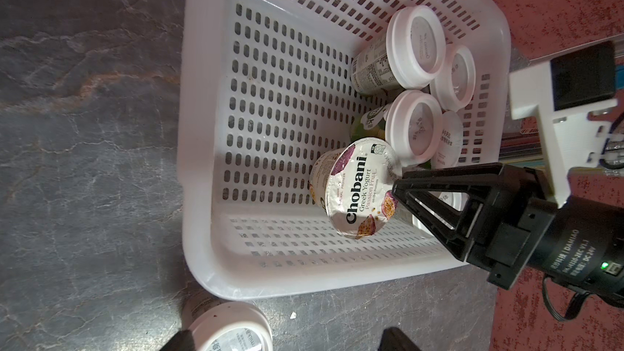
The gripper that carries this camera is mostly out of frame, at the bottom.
| fingertip approach offset of the small round white-lidded yogurt cup at x=230, y=328 | 53 millimeters |
| distance camera to the pale perforated plastic basket at x=272, y=104 | 250 millimeters |
| in-hand camera vertical offset from the gripper's centerline to the Chobani cup at x=354, y=176 | Up by 1 millimeter |
| in-hand camera vertical offset from the gripper's centerline to the pale perforated plastic basket at x=272, y=104 | Up by 57 millimeters |
